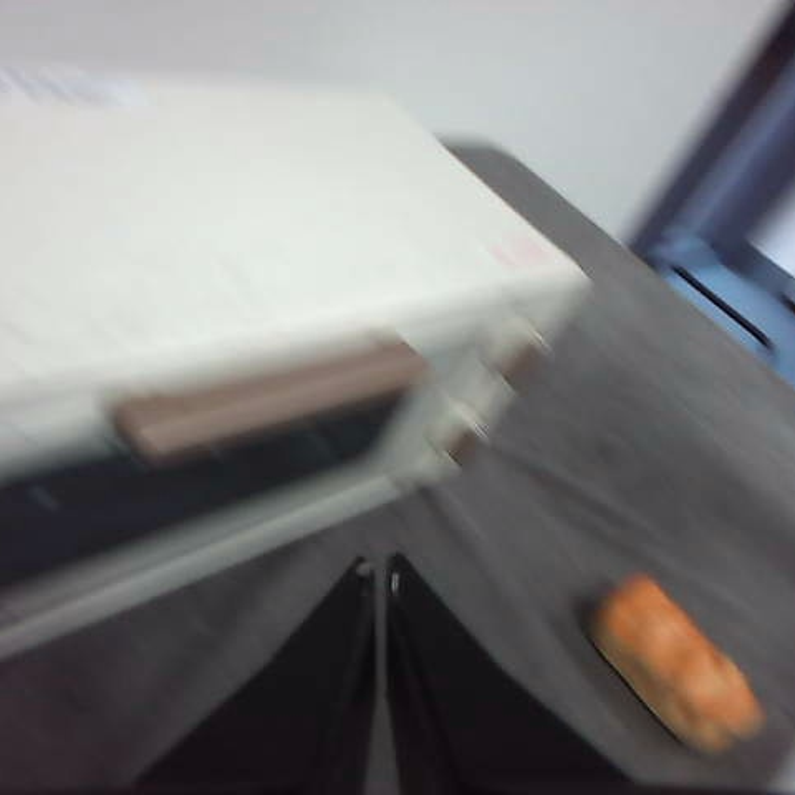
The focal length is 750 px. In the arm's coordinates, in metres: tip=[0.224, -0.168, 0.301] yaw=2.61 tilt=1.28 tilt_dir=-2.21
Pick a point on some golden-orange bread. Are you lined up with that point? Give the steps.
Golden-orange bread: at (671, 661)
Spot straight below the gripper: below the image
Gap right in the image ≈ 0.270 m
Gap up in the image ≈ 0.186 m
Image right, in the arm's axes = (cos(yaw), sin(yaw)) = (cos(2.61), sin(2.61)) = (-0.862, 0.507)
Image up, in the arm's axes = (-sin(yaw), cos(yaw)) = (-0.507, -0.862)
Move = gap right · image right + gap up · image up = 0.270 · (-0.862, 0.507) + 0.186 · (-0.507, -0.862) = (-0.327, -0.023) m
Goal = tip + move = (0.224, -0.168) + (-0.327, -0.023) = (-0.103, -0.191) m
Distance to move = √((-0.327)² + (-0.023)²) = 0.328 m
Lined up (within 0.02 m)? 0.328 ≥ 0.02, so no
